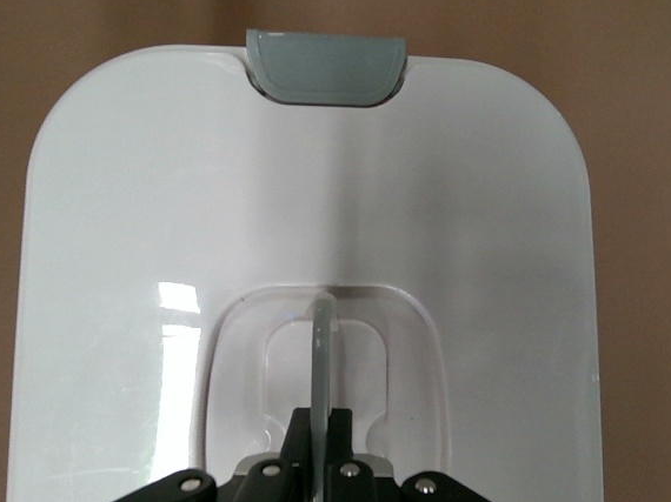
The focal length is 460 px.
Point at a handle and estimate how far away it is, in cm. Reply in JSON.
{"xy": [321, 343], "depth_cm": 16.9}
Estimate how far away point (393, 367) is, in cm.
20.1
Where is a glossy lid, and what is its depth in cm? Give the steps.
Location: (121, 272)
Edges: (19, 294), (595, 294)
Span in the image = 595 - 19 = 576 px
Real span: about 24.1 cm
Distance = focal length * real span / span in the image = 460 * 24.1 / 576 = 19.2 cm
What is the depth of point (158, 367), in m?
0.190
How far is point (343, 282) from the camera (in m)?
0.203
